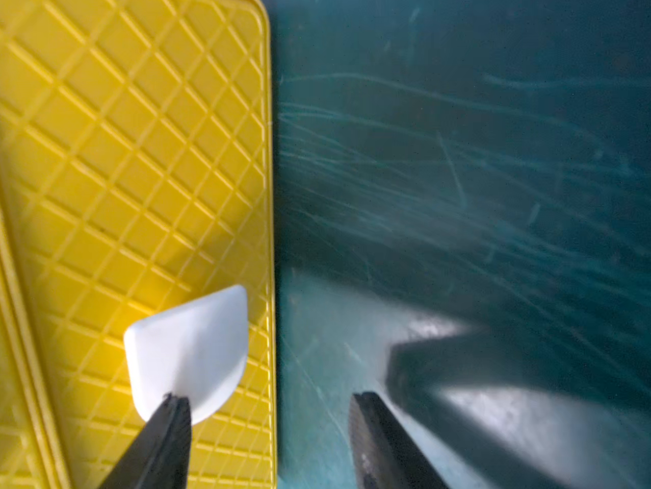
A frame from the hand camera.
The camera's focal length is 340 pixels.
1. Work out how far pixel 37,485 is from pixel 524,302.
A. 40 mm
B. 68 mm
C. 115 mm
C
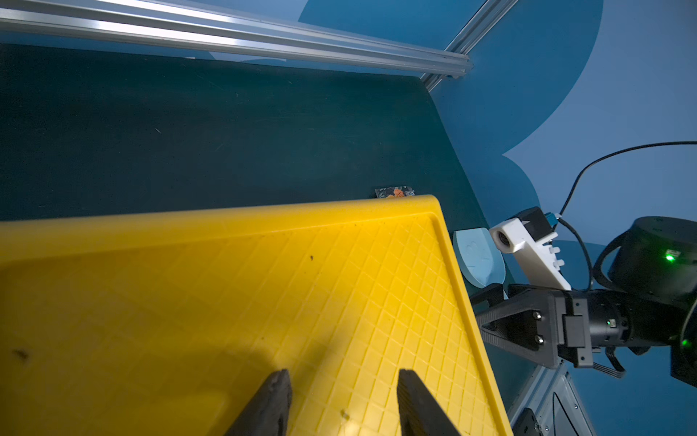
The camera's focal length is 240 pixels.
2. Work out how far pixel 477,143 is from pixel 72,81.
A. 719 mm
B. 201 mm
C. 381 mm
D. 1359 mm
A
